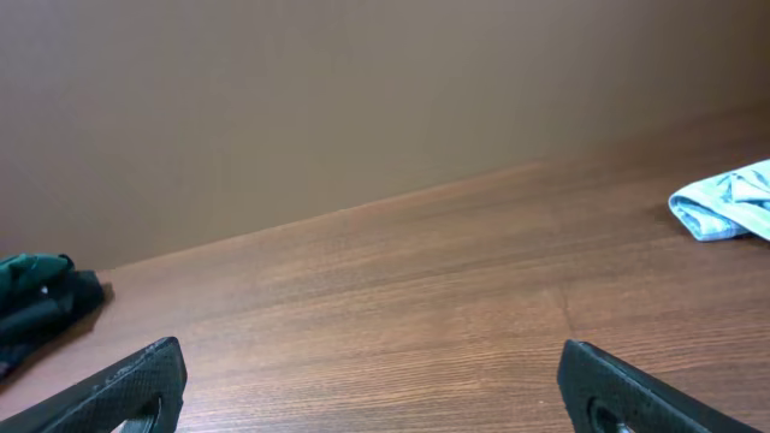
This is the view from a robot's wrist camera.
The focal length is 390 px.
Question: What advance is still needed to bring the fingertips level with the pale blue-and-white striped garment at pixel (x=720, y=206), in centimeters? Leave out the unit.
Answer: 24.1

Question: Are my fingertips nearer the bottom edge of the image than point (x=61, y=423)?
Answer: no

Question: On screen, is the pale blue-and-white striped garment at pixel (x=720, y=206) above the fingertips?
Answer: yes

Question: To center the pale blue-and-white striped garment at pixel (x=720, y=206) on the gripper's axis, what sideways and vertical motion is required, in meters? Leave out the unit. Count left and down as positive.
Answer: -0.294, 0.062

